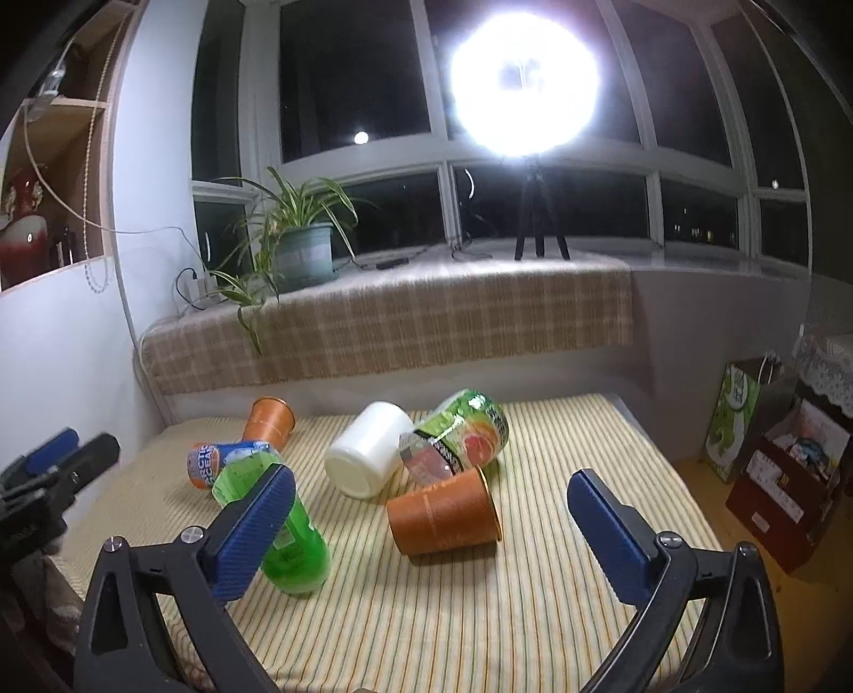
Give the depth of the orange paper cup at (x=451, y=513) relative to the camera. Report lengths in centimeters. ~23.8 centimeters
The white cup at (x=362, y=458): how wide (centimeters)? ~6.8 centimeters
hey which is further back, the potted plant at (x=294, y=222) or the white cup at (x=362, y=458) the potted plant
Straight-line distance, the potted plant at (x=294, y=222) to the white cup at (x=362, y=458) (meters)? ~0.473 meters
